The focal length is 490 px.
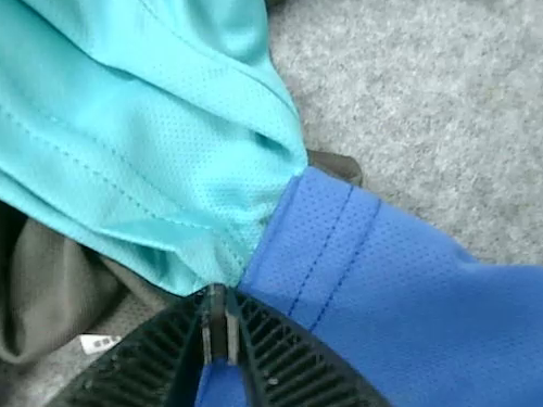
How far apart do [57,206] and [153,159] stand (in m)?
0.02

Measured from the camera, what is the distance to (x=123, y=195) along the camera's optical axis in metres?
0.11

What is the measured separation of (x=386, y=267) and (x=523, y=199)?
49 millimetres

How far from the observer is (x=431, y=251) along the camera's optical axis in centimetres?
12.2

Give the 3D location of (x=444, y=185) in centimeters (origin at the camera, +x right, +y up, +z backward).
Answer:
(4.8, 0.5, -14.0)

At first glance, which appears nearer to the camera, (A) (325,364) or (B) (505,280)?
(A) (325,364)

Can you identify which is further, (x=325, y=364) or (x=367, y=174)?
(x=367, y=174)

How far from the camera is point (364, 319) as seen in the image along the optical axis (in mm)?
125

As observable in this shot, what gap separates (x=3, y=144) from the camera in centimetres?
9.8

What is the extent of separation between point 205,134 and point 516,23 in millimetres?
94

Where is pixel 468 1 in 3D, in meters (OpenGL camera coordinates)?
(0.055, 0.056, -0.143)

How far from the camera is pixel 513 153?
14.2cm

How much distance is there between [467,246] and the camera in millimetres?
140

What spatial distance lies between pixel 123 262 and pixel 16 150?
0.03 metres

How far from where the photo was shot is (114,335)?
4.73 inches

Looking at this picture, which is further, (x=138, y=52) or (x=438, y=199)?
(x=438, y=199)

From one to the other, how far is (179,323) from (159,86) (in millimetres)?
55

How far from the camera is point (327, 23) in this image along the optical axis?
139mm

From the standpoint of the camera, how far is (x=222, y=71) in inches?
4.63

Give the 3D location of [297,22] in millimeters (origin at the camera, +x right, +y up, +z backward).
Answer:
(7, 50, -139)
